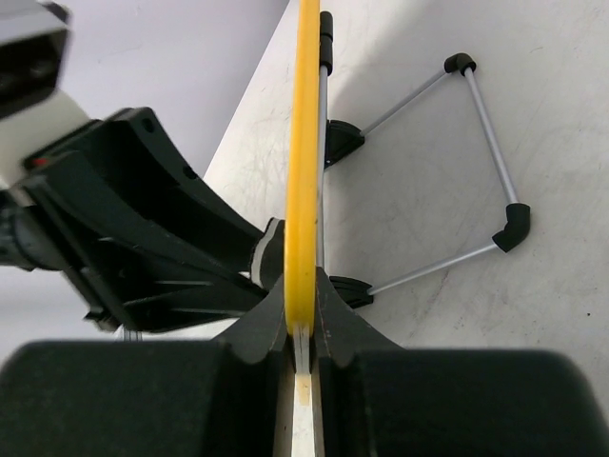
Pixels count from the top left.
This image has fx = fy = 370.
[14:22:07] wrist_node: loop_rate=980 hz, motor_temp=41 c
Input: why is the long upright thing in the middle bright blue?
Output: it's not blue, it's yellow.
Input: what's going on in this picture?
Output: a black gripper at the bottom edge is up against a long yellow object, with a frame of thin grey rods and black joints on a pale surface behind it and some blurry black hardware on the left.
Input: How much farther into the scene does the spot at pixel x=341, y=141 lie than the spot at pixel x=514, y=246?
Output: 5.6 inches farther.
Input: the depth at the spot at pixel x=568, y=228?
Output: 6.8 inches.
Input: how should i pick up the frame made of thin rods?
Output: grip one of the straight rods gently and lift slowly so the corner joints don't get twisted or pulled loose.
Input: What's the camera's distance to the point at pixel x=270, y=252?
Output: The depth is 7.4 inches.
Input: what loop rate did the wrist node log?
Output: it logged a loop rate of 980 hz.
